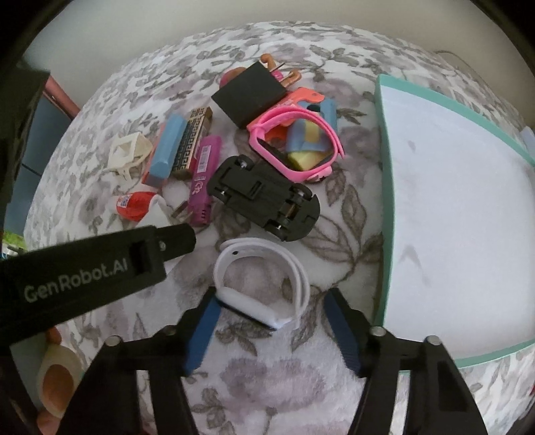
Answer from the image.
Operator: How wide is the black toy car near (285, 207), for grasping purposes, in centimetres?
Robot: Roughly 3 centimetres.
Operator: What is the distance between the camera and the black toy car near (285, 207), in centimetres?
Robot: Somewhere near 12 centimetres.
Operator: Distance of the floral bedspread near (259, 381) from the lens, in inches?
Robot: 4 inches or so.
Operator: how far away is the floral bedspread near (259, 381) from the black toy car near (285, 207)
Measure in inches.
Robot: 4 inches or so.
